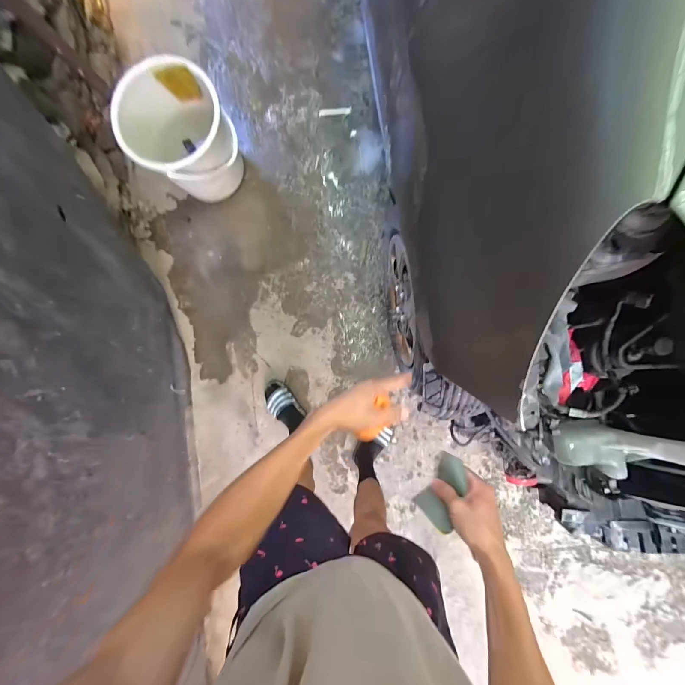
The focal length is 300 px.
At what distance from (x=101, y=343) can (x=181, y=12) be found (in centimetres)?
140.1

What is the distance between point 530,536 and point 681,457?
0.913m

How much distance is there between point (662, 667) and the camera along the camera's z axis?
1132 millimetres

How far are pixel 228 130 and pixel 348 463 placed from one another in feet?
4.294

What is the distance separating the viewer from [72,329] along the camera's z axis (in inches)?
31.15

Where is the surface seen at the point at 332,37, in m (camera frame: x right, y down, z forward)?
(-0.040, -1.202, 1.181)

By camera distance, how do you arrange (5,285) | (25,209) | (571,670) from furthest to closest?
(571,670) > (25,209) > (5,285)

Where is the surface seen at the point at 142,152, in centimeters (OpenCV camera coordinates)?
(-66.0, -62.6, 99.0)

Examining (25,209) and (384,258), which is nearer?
(25,209)

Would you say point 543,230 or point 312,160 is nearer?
point 543,230

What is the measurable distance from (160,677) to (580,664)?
1.755 m

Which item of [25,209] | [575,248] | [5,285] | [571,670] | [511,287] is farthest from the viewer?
[571,670]

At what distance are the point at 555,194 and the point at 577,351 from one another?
1.083 ft

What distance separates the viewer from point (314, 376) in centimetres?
120.5

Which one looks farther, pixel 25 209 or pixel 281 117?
pixel 281 117

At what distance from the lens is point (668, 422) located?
54.9 centimetres

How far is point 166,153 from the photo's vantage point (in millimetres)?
1025

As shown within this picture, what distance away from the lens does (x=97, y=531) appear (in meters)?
0.846

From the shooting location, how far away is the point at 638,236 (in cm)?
40.0

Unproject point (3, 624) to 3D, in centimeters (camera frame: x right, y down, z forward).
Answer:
(-75.8, 63.1, 66.5)

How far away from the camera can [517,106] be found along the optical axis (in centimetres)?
36.4

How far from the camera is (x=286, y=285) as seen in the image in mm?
1208

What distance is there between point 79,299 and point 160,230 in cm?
58.8
